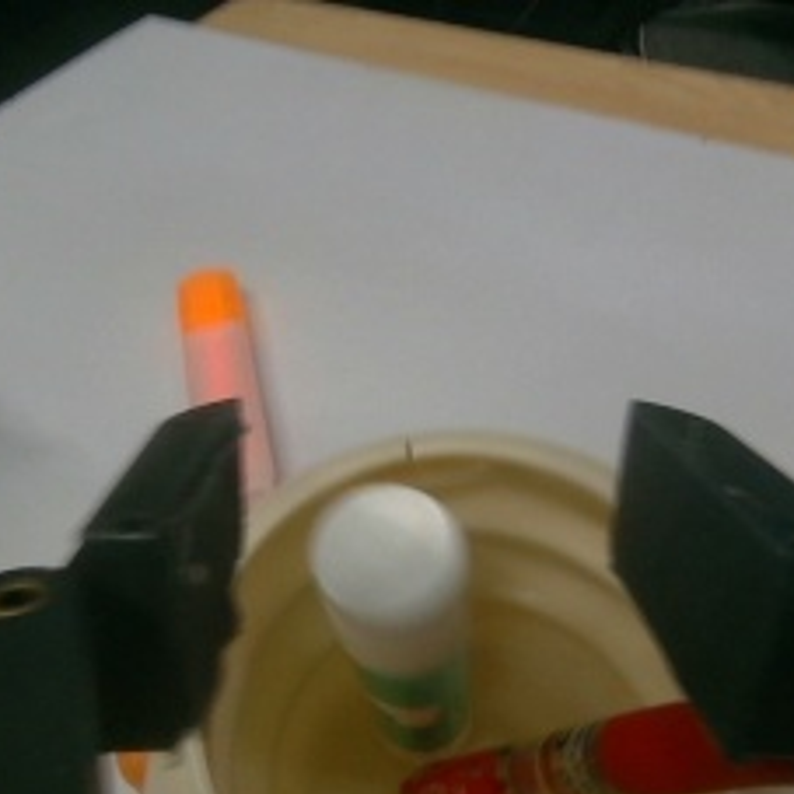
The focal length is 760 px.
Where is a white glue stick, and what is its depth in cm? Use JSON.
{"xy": [390, 550], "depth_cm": 12.6}
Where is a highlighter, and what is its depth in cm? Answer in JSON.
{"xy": [211, 295], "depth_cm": 30.7}
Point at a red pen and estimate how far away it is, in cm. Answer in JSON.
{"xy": [638, 757], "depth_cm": 10.1}
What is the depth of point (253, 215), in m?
0.37
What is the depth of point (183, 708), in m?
0.07
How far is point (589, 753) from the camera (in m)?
0.11
